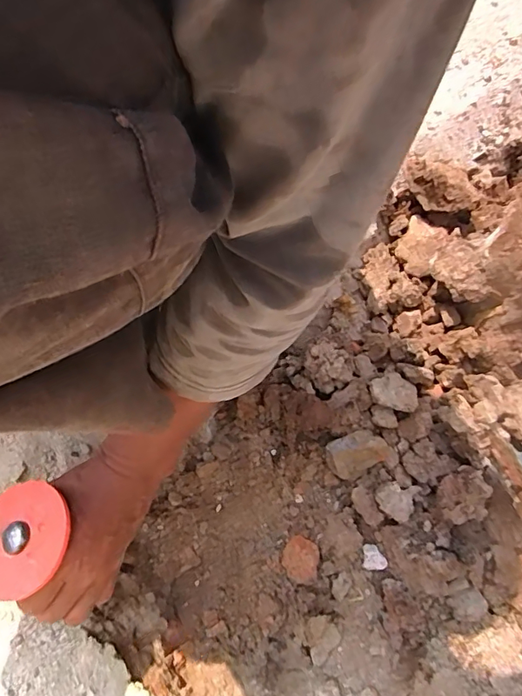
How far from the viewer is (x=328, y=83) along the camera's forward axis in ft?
0.480

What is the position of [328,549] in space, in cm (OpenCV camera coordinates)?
(6.7, 20.1, 48.2)

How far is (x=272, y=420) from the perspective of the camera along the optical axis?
516 mm

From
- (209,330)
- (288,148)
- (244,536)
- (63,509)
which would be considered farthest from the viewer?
(244,536)

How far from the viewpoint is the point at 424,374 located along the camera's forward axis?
0.489m

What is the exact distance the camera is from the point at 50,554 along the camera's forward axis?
33.0cm

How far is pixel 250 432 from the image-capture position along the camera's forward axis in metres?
0.531

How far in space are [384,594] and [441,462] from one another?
0.464 ft

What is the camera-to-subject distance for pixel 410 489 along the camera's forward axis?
0.488 meters

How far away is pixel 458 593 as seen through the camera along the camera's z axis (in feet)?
1.573

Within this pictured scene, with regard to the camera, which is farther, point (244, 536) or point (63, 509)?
point (244, 536)

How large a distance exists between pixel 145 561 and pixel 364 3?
47.8 cm

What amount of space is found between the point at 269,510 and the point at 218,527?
0.055 metres

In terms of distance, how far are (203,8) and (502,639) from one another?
55.1 centimetres

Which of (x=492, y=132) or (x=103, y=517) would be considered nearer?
(x=103, y=517)

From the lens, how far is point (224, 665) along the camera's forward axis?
17.05 inches

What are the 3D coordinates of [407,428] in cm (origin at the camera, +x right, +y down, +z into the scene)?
(14.9, 8.2, 49.1)

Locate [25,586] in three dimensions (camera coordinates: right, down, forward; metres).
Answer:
(-0.158, 0.160, 0.325)

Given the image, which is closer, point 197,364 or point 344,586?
point 197,364

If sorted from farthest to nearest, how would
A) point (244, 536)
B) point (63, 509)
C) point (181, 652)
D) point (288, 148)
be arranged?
point (244, 536) > point (181, 652) > point (63, 509) > point (288, 148)

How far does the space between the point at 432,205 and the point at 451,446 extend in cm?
24.4

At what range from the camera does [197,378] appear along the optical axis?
1.025 ft

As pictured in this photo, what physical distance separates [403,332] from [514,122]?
260 mm
